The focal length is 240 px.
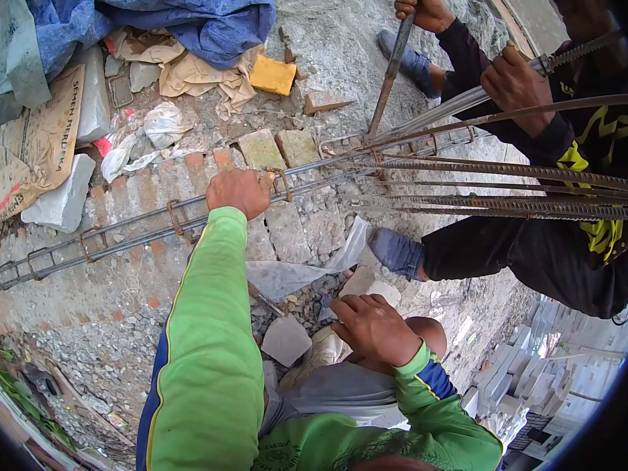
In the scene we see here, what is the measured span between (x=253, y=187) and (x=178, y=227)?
158 millimetres

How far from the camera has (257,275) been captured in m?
0.547

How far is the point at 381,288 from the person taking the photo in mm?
625

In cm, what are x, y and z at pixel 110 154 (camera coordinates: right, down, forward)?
(-46.2, -16.6, 37.8)

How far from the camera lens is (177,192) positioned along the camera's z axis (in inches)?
17.98

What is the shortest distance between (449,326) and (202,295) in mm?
1080

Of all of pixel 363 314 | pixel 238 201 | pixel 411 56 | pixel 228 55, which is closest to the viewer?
pixel 363 314

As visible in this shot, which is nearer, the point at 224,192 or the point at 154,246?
the point at 224,192

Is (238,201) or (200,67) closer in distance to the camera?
(238,201)

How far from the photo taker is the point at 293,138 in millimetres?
538

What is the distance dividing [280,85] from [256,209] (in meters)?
0.335

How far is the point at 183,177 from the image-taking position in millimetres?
458

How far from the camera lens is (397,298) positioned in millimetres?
707

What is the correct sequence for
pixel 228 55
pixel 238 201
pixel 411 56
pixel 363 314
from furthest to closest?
pixel 411 56, pixel 228 55, pixel 238 201, pixel 363 314

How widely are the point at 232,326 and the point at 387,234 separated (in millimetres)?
523

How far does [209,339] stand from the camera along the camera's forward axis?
18.1cm

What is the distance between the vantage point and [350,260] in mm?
636

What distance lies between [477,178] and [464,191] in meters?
0.118

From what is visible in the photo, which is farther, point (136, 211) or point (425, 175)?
point (425, 175)

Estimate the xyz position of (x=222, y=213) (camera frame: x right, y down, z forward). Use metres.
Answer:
(-0.137, -0.031, 0.343)

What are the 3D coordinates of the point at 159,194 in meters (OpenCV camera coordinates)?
(-0.336, -0.080, 0.444)

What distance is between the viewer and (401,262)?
0.654m

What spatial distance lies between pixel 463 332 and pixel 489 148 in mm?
864
